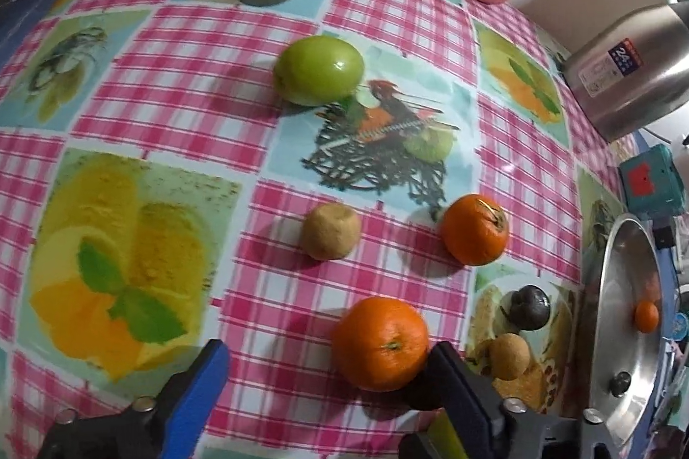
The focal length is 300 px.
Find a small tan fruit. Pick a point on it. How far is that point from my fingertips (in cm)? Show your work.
Where the fingertips would meet: at (326, 338), depth ≈ 13.1 cm
Small tan fruit: at (331, 226), depth ≈ 12.0 cm
Forward = object depth − fingertip depth = 12.0 − 13.1 = -1.1 cm
Right of the fingertips ≈ 0.2 cm
Down from the fingertips ≈ -4.8 cm
Distance = √(forward² + right² + down²) = √((-1.1)² + 0.2² + (-4.8)²) = 4.9 cm
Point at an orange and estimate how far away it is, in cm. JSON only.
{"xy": [380, 338], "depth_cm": 10.6}
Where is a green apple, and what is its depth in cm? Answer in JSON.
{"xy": [317, 70], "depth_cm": 11.9}
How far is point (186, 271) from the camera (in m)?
0.12
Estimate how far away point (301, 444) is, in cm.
12.4
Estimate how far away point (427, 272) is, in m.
0.15
